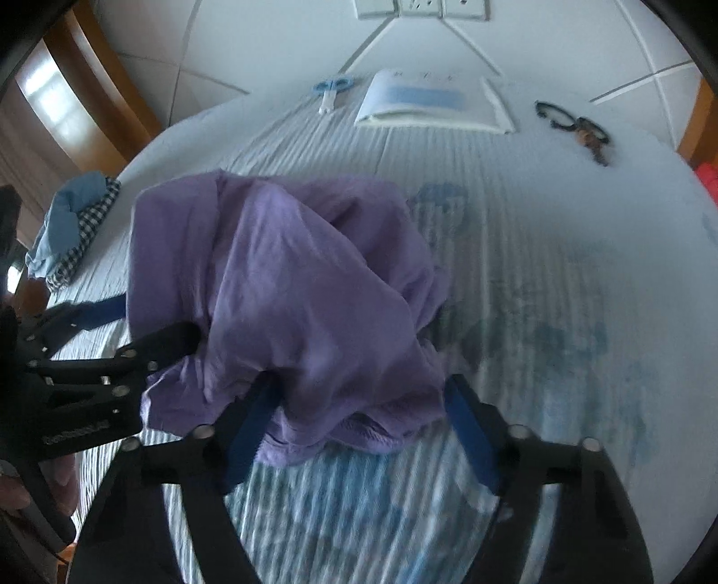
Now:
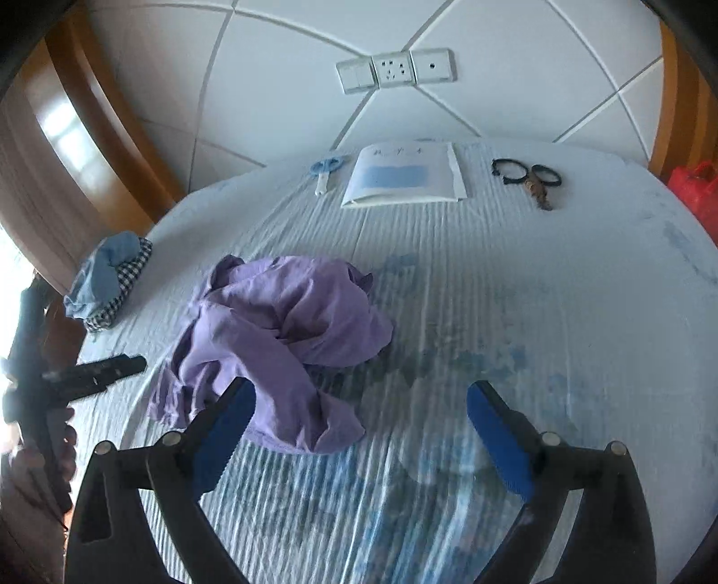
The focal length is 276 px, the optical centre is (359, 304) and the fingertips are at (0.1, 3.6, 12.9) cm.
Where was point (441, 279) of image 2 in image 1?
[500, 222]
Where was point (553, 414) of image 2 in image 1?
[630, 411]
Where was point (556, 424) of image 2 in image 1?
[632, 423]
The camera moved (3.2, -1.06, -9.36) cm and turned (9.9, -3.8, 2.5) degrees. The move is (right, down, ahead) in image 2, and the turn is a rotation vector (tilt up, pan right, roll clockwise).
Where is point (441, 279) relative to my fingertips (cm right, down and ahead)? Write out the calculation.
In image 1: (500, 222)
Lens distortion: too large to triangulate
Depth ≈ 27.6 cm
Right of the camera ≈ 8.5 cm
Down from the camera ≈ -2.5 cm
From the fingertips = (right, down, depth) - fingertips = (8.5, -2.5, 27.6) - (0.1, 3.6, 12.9) = (8.4, -6.1, 14.7) cm
Between the fingers? no
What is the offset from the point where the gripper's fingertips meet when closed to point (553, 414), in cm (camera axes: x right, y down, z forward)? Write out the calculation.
In image 1: (630, 411)
Lens distortion: too large to triangulate
Depth ≈ 17.4 cm
Right of the camera ≈ 16.2 cm
Down from the camera ≈ 9.2 cm
From the fingertips = (right, down, depth) - fingertips = (16.2, 9.2, 17.4) - (0.1, 3.6, 12.9) = (16.1, 5.6, 4.5) cm
Between the fingers? no
